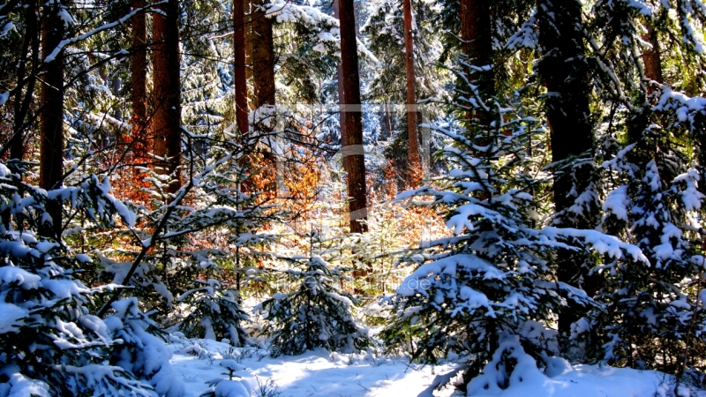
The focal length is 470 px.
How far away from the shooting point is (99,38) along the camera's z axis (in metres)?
9.74

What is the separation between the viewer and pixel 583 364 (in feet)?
16.0

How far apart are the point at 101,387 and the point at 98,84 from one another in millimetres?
14147

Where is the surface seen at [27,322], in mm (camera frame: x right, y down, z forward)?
(-1498, 571, 2178)

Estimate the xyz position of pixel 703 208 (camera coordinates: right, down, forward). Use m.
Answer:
(3.74, 0.11, 5.05)

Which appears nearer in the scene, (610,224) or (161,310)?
(610,224)

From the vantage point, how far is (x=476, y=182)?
4.43 m

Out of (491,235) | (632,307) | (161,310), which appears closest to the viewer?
(491,235)

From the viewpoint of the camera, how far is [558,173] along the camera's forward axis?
175 inches

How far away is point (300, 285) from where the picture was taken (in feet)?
21.6

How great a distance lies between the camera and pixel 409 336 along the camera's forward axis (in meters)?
4.43

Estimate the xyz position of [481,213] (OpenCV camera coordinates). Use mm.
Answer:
(1061, 128, 3906)

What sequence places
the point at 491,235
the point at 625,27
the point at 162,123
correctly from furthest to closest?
the point at 162,123
the point at 625,27
the point at 491,235

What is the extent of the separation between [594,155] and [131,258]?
23.2 feet

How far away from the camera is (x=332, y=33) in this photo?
42.7 feet

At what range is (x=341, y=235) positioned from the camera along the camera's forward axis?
9242mm

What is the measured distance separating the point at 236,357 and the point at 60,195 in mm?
3403

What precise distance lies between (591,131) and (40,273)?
6.28 metres

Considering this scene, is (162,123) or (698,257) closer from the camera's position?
(698,257)

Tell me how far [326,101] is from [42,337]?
125 ft

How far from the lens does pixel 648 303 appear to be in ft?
16.2

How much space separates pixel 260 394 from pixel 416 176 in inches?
519

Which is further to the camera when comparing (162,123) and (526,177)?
(162,123)
